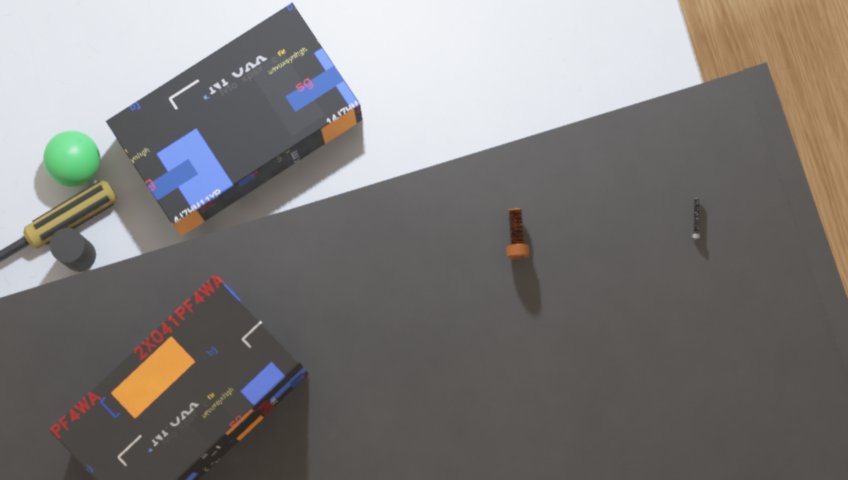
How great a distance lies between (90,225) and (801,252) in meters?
0.619

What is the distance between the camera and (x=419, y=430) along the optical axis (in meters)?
1.115

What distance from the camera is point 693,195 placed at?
3.720ft

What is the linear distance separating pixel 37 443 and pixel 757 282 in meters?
0.412

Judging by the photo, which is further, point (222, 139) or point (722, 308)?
point (222, 139)

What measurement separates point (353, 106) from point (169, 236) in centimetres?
17.8

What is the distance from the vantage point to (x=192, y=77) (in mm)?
1490

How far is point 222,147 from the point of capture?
1482 mm

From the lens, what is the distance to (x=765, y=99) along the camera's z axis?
1.141 m

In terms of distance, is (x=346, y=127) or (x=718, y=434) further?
(x=346, y=127)

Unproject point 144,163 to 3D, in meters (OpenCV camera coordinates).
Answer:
(-0.206, -0.056, 1.481)

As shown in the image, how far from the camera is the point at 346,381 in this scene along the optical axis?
3.673 feet

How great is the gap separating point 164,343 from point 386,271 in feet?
0.481

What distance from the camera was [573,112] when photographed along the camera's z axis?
1.546 metres

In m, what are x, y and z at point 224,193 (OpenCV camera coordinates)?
(-0.148, -0.034, 1.486)

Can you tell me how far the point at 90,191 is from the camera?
151.8cm

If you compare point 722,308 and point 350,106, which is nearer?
point 722,308
